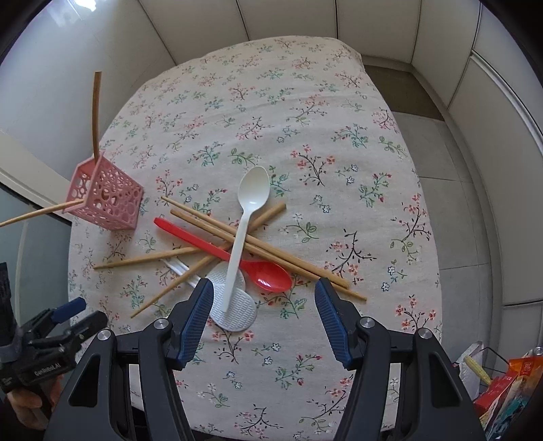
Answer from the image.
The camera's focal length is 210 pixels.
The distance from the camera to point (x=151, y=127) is 338 millimeters.
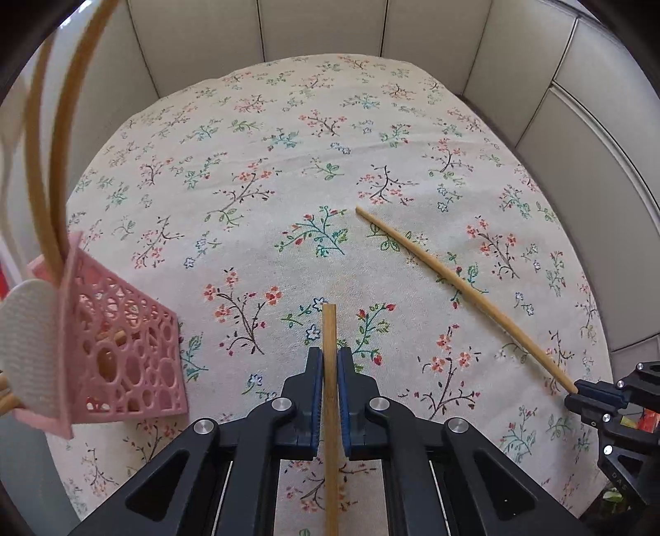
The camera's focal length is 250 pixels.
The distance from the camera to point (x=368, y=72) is 291 millimeters.
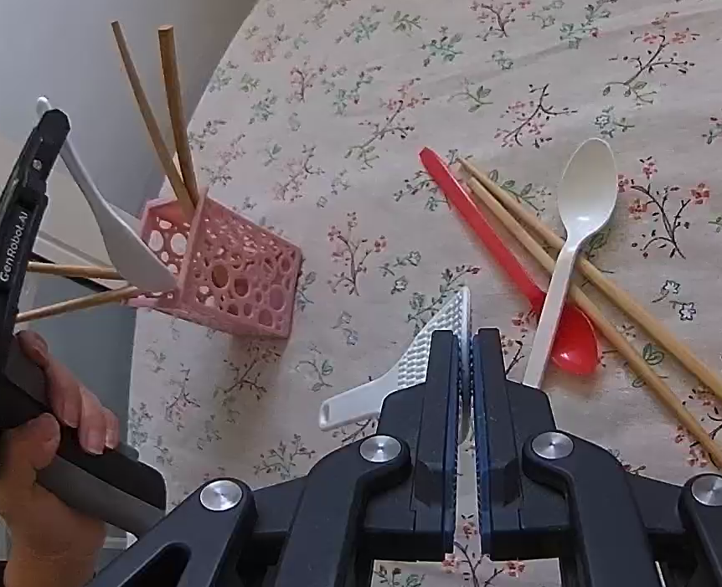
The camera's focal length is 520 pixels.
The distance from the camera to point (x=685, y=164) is 226 millimeters.
